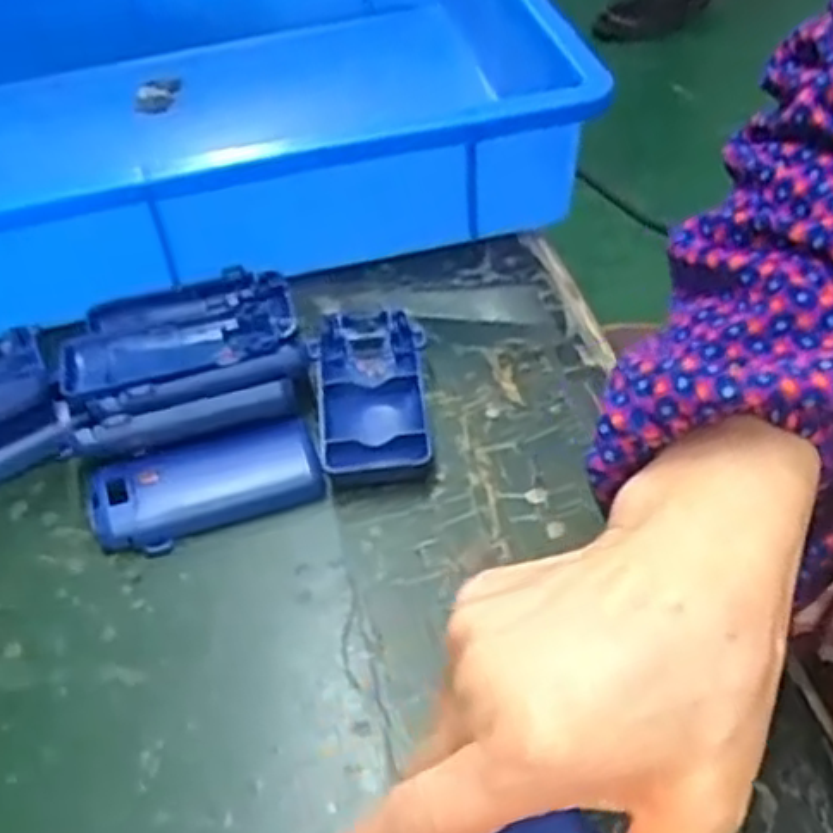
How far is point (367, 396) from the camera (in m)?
0.46
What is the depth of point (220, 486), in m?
0.42
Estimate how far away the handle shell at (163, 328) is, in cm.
47.8
